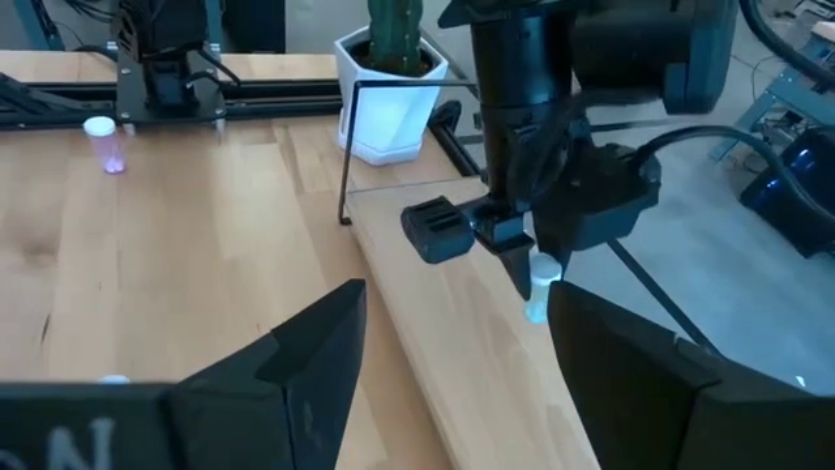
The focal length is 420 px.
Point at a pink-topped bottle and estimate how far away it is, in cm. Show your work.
Position in the image: (99, 125)
Endpoints: (95, 118), (121, 172)
Size in pixels = √((121 − 95)² + (172 − 118)²) = 60 px
Real size ≈ 6.4 cm
Depth = focal length × real size / size in pixels = 420 × 6.4 / 60 = 44.8 cm
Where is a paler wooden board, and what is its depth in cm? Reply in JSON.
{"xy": [483, 358], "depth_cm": 37.5}
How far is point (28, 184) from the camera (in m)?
0.451
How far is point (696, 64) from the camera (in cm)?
18.8
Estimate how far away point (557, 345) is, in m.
0.100
